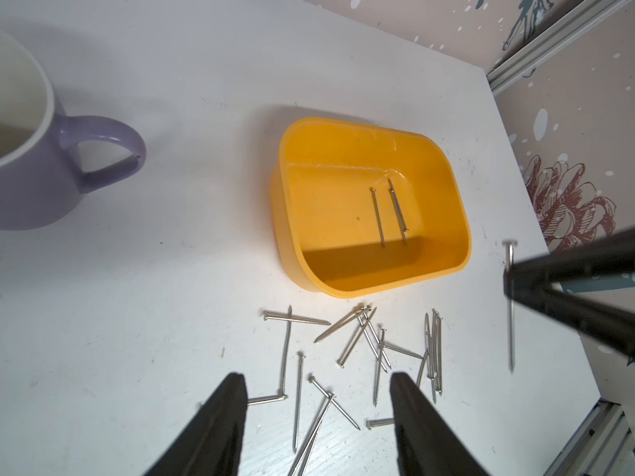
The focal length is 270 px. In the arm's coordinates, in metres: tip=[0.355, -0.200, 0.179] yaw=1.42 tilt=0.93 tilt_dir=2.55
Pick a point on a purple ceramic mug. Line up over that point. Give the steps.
Purple ceramic mug: pixel (19, 185)
Spot straight below the gripper: (226, 356)
Error right in the picture ≈ -0.123 m
Error up in the picture ≈ 0.080 m
Picture right, in the arm's axes = (cos(yaw), sin(yaw)) = (cos(1.42), sin(1.42)) = (0.150, 0.989)
Picture up, in the arm's axes = (-sin(yaw), cos(yaw)) = (-0.989, 0.150)
Move = error right × picture right + error up × picture up = -0.123 × (0.150, 0.989) + 0.080 × (-0.989, 0.150) = (-0.098, -0.110) m
Goal = tip + move = (0.355, -0.200) + (-0.098, -0.110) = (0.257, -0.310) m
Length of the move = √((-0.098)² + (-0.110)²) = 0.147 m
Lined up already (within 0.02 m)? 0.147 ≥ 0.02, so no
